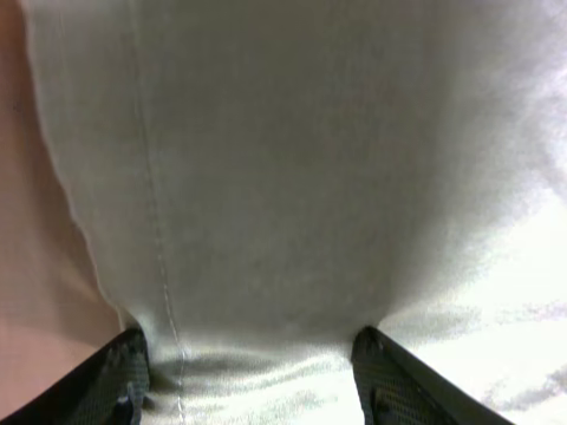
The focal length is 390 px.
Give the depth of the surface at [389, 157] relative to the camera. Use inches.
3.4 in

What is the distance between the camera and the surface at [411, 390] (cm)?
6.7 cm

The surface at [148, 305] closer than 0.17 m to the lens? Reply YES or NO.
YES

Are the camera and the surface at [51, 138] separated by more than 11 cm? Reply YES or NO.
NO

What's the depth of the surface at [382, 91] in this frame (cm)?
8.0 cm

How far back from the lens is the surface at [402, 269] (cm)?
9.8 cm

